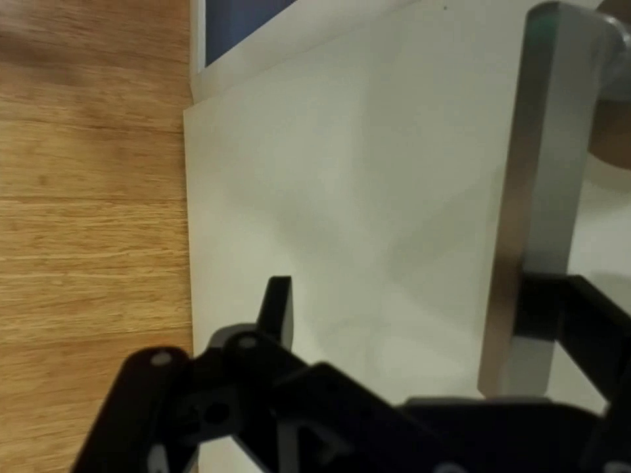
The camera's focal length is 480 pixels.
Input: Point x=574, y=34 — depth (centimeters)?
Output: ~13.8 cm
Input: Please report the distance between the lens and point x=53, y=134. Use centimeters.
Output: ~91.0 cm
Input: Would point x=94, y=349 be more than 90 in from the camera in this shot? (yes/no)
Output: no
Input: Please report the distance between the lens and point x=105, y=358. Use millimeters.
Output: ~1011 mm
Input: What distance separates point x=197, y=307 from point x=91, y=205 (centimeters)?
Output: ~28.9 cm
